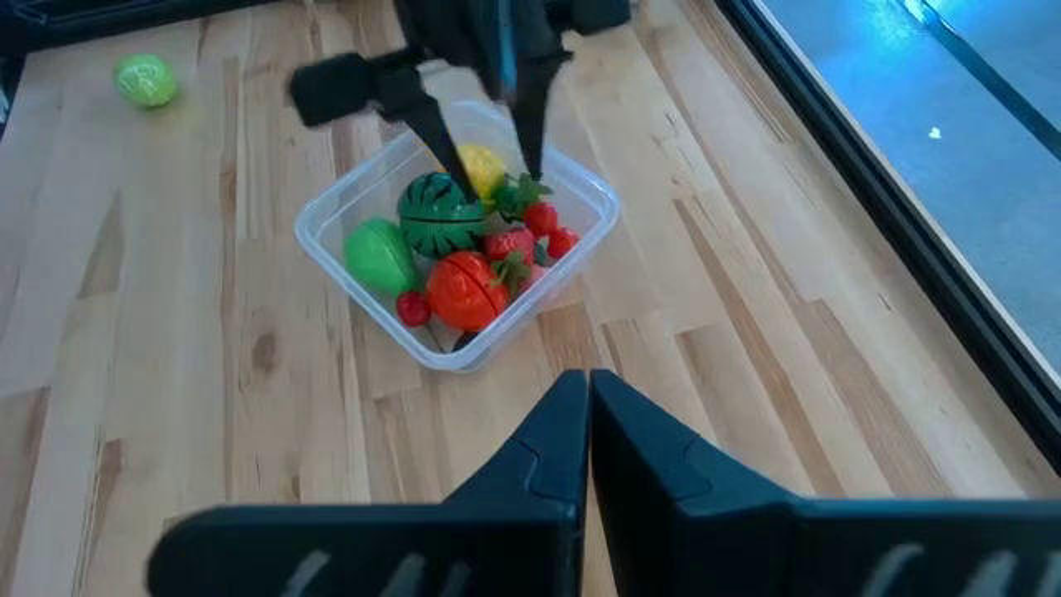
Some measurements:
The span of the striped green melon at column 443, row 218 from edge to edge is 0.059 m.
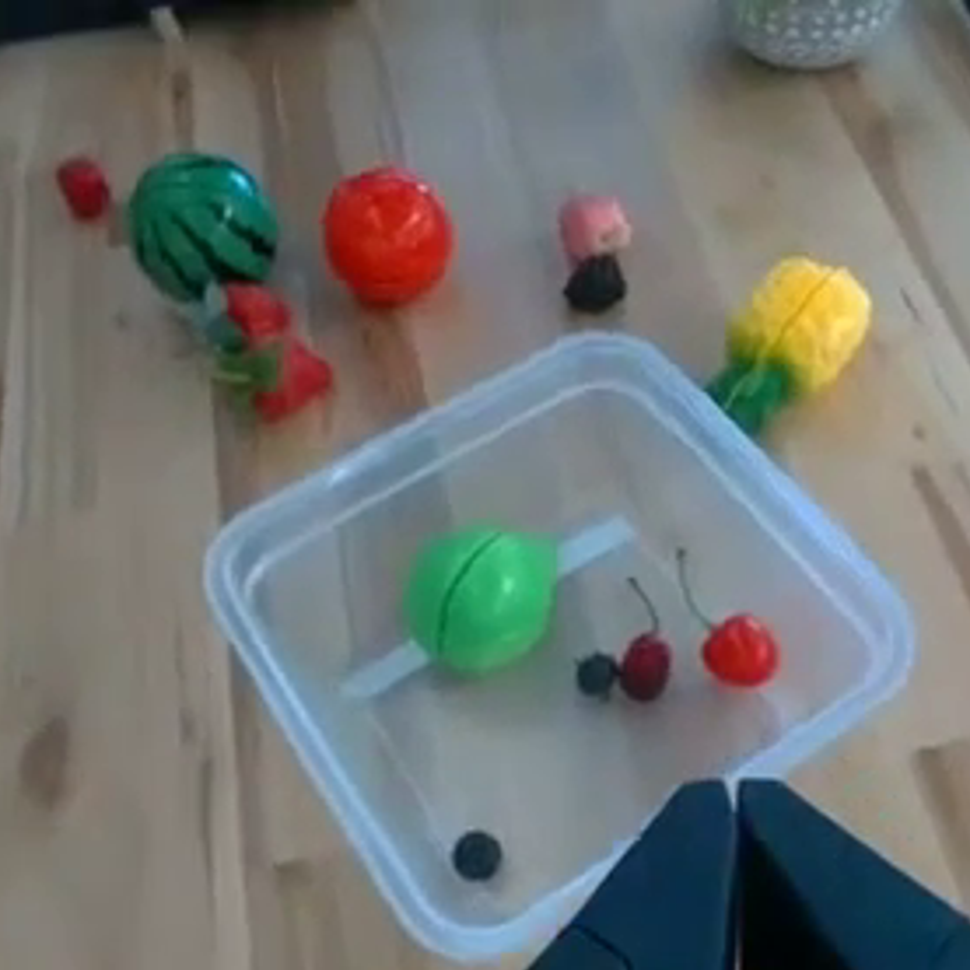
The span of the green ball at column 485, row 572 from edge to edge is 0.047 m.
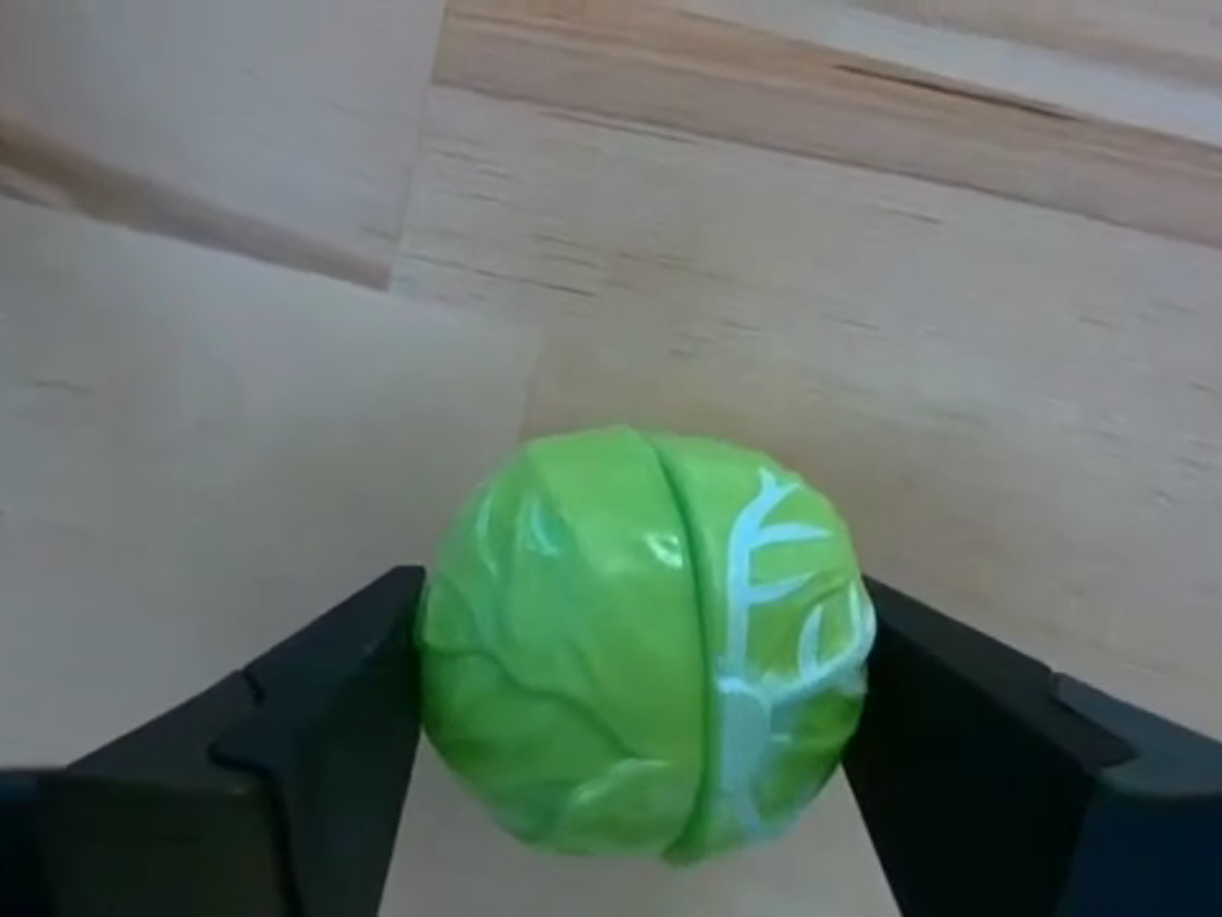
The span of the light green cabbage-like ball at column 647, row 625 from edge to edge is 0.049 m.
